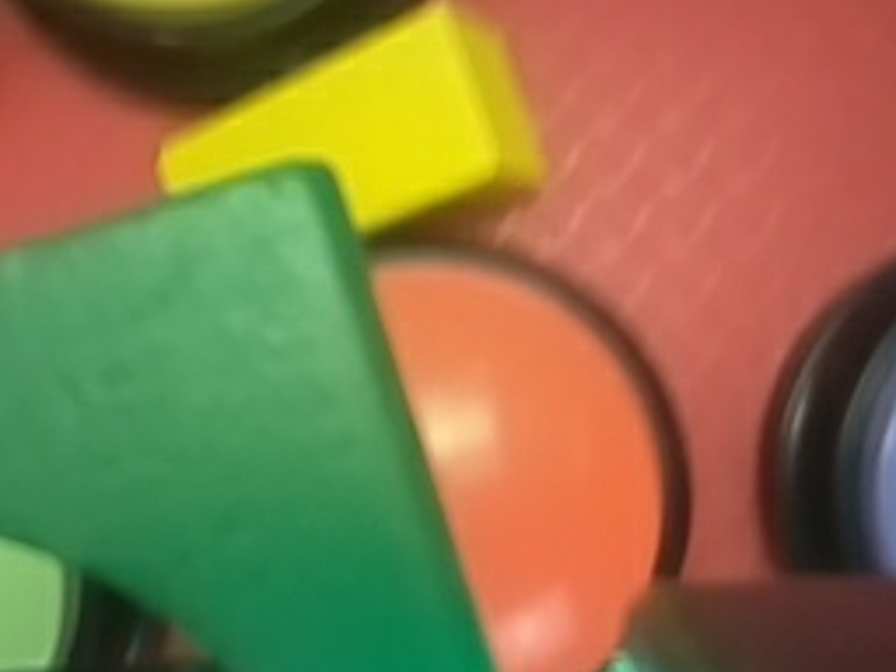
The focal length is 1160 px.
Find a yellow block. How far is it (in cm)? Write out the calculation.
Pixel: (418, 120)
Opposite edges: (314, 63), (374, 228)
Size in pixels = sqrt((374 - 314)^2 + (228 - 63)^2) = 176 px
Real size: about 2.9 cm
Distance from the camera = focal length * real size / size in pixels = 1160 * 2.9 / 176 = 19.1 cm
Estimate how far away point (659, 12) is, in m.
0.207
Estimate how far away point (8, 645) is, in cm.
17.3
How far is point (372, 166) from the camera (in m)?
0.188
